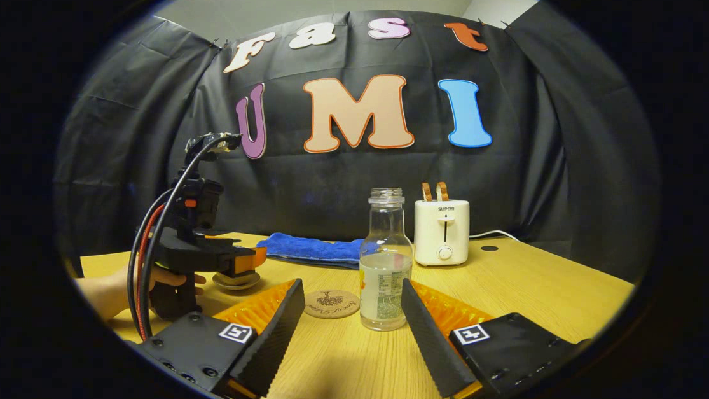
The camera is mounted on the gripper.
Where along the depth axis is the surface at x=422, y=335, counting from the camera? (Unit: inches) 3.4
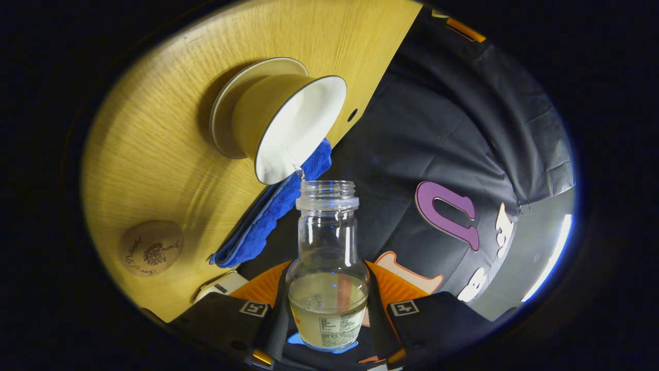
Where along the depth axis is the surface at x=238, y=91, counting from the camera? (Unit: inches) 3.0
